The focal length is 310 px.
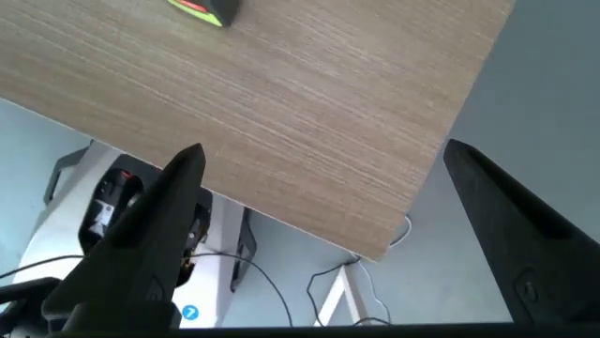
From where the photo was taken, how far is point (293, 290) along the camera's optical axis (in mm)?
1086

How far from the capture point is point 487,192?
0.098 m

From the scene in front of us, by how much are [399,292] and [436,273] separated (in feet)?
0.467

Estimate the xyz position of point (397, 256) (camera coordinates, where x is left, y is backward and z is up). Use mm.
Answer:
(-339, -1046, -302)

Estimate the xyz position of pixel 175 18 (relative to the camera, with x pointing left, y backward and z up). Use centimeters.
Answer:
(11.0, -27.1, 13.4)

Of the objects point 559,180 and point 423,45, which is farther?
point 559,180

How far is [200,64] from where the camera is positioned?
0.907ft

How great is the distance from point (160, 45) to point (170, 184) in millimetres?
224

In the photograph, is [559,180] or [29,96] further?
[559,180]

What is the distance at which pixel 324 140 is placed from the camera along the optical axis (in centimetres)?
28.6

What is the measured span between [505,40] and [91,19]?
3.544 ft

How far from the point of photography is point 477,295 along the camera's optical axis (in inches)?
42.33

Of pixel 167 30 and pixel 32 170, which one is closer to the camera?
pixel 167 30

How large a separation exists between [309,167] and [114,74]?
19.7cm

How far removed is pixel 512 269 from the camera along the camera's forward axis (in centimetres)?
8.7

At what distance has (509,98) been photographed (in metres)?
0.952

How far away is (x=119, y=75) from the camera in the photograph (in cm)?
27.7
